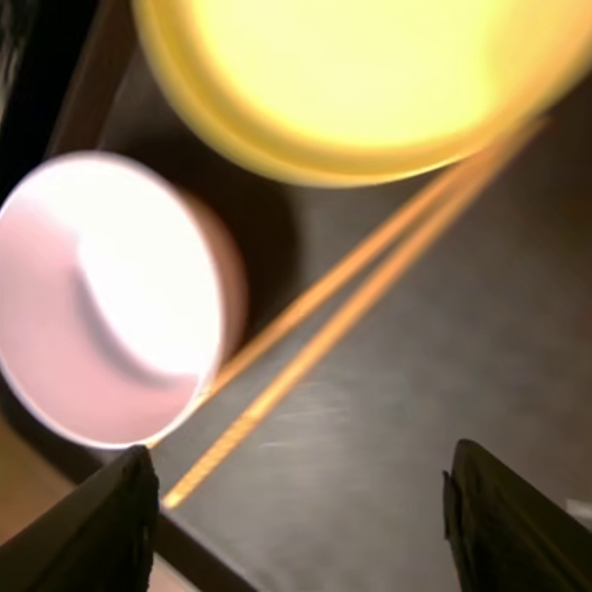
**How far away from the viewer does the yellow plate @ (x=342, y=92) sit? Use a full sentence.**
Measured from the camera, the yellow plate is 20.6 cm away.

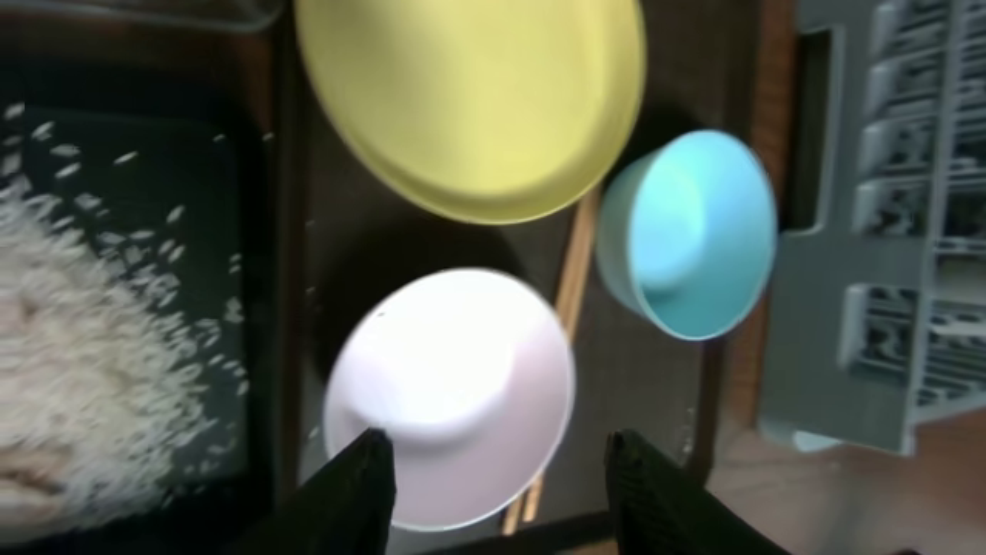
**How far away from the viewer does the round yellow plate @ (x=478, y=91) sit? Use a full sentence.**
Measured from the camera, the round yellow plate is 26.2 cm away.

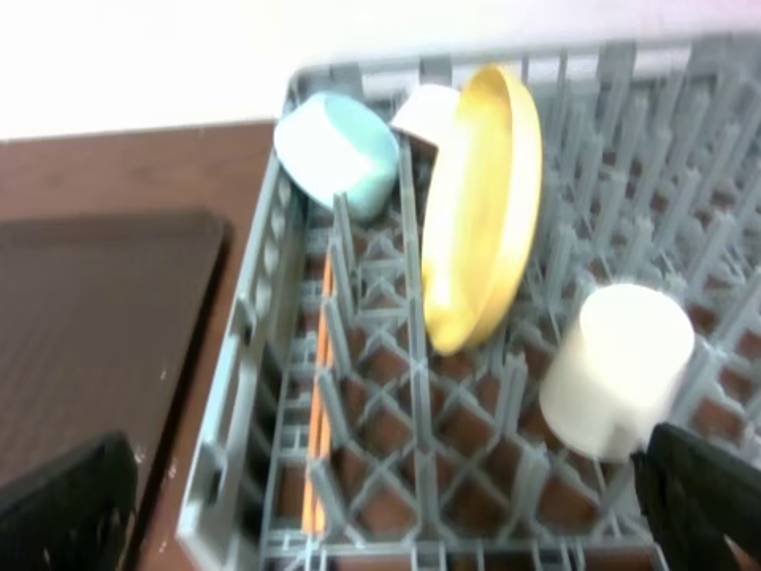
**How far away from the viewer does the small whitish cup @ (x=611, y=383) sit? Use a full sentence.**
Measured from the camera, the small whitish cup @ (x=611, y=383) is 27.0 cm away.

